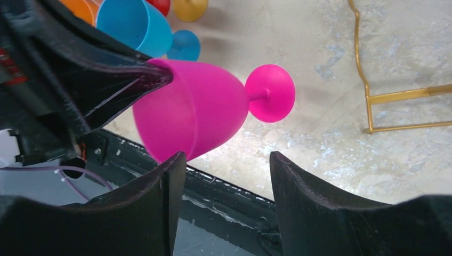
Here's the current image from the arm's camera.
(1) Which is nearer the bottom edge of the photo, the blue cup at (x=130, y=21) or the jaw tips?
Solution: The jaw tips are nearer the bottom of the photo than the blue cup at (x=130, y=21).
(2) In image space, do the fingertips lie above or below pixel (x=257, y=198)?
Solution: In the 2D image, the fingertips are above pixel (x=257, y=198).
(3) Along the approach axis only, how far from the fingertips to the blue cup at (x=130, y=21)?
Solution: 25.8 cm.
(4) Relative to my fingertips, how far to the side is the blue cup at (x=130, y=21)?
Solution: 14.5 cm left, roughly.
